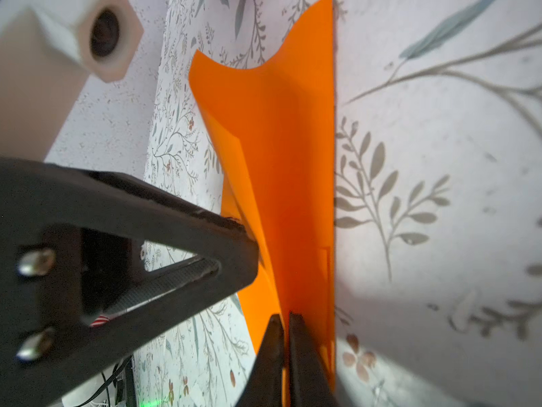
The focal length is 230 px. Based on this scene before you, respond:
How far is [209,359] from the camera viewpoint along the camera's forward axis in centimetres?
16.9

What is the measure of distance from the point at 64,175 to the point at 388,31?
0.11 metres

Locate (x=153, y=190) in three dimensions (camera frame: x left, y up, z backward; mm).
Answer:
(57, 6, -116)

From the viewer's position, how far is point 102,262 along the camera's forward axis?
11.5cm

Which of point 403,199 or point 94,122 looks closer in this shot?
point 403,199

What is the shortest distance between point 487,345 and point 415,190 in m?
0.04

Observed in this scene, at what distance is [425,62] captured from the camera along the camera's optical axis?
2.52 inches

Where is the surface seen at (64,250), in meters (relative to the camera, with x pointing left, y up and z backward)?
(0.062, -0.013, -0.074)

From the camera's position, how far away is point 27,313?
6.7 cm

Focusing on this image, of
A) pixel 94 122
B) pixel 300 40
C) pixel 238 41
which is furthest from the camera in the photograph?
pixel 94 122

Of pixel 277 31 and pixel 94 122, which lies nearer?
pixel 277 31

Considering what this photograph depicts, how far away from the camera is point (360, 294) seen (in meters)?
0.08

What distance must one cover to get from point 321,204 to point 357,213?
0.02 m

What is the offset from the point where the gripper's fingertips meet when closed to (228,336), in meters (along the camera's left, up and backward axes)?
(0.033, -0.031, -0.054)

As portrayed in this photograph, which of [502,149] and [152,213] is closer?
[502,149]

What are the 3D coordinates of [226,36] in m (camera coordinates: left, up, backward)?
(0.036, 0.131, -0.190)

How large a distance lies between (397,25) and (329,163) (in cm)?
4.8

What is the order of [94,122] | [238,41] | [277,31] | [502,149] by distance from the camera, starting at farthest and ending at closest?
[94,122] → [238,41] → [277,31] → [502,149]

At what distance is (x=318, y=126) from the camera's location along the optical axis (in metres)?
0.10

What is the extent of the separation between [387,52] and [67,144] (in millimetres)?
584

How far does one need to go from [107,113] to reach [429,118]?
0.58 meters

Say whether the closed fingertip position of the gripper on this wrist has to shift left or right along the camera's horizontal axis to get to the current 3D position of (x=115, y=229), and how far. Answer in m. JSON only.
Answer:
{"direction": "left", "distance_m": 0.053}

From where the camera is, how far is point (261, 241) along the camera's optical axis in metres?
0.11

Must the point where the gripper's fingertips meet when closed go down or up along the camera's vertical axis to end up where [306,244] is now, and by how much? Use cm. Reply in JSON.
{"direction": "up", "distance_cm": 3.2}

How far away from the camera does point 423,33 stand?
2.57 inches

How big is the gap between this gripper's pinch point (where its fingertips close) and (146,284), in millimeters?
73

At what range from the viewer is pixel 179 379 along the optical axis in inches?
8.46
